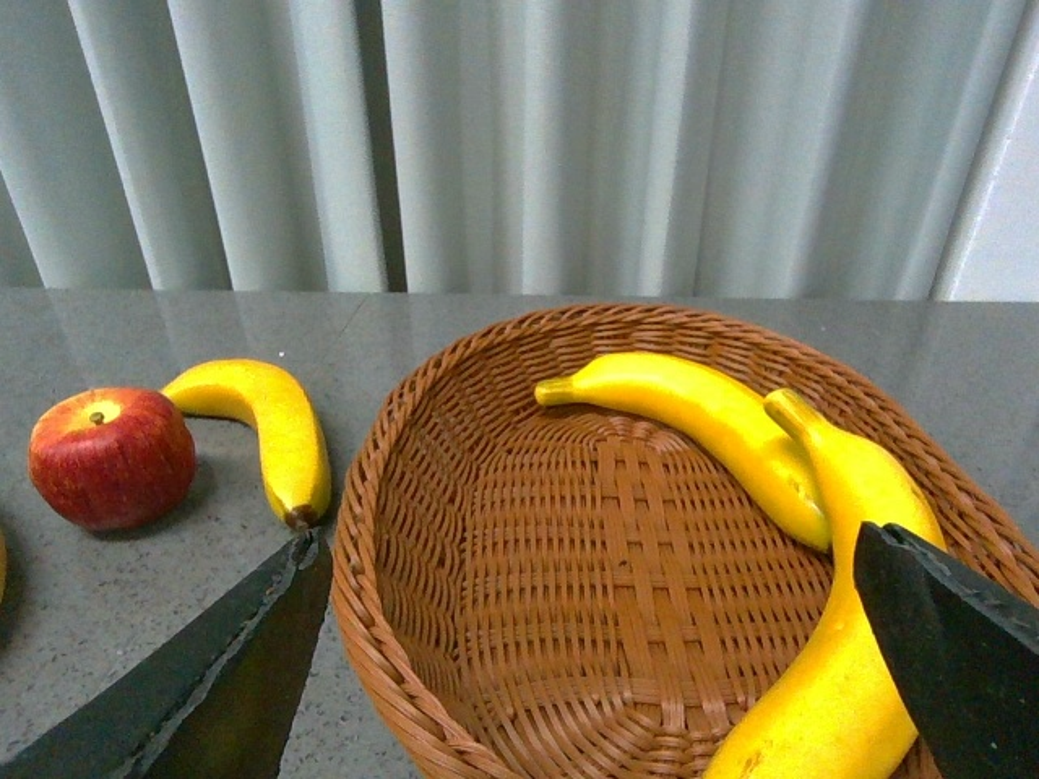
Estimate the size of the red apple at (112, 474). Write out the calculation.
Real size ≈ 7.1 cm
Endpoints: (112, 388), (112, 529)
Apparent size = 529 − 388 = 141 px
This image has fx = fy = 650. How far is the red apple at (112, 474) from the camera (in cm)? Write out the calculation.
Depth = focal length × real size ÷ apparent size = 650 × 7.1 ÷ 141 = 32.7 cm
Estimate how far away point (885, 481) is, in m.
0.255
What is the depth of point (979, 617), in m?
0.076
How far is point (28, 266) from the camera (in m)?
0.642
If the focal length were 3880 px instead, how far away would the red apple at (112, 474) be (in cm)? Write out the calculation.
Depth = focal length × real size ÷ apparent size = 3880 × 7.1 ÷ 141 = 195.4 cm
